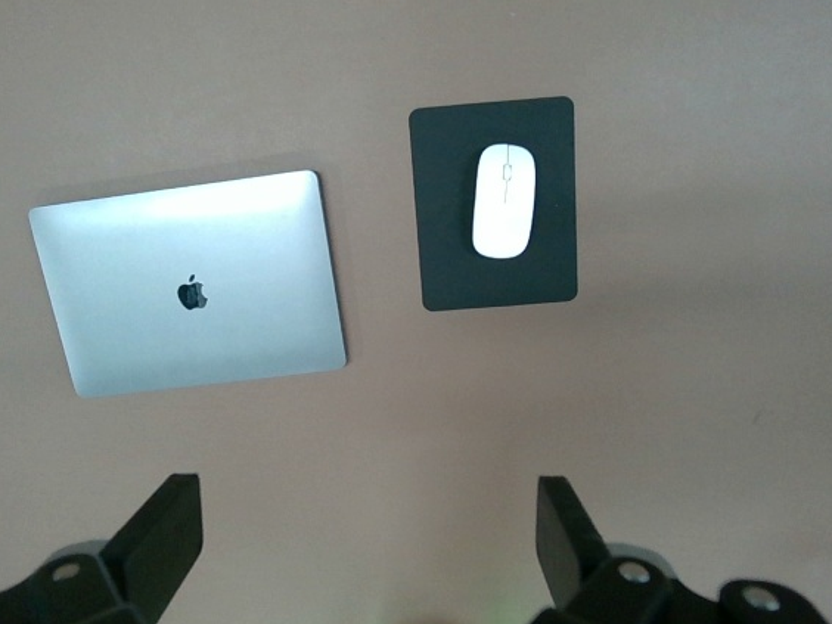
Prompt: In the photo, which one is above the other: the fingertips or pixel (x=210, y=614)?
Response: the fingertips

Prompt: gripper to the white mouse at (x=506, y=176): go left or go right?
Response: right

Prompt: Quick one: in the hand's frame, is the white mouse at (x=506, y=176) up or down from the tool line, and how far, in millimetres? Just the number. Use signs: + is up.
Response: 138

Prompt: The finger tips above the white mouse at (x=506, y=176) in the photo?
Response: no

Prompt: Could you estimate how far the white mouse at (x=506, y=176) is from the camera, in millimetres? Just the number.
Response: 558

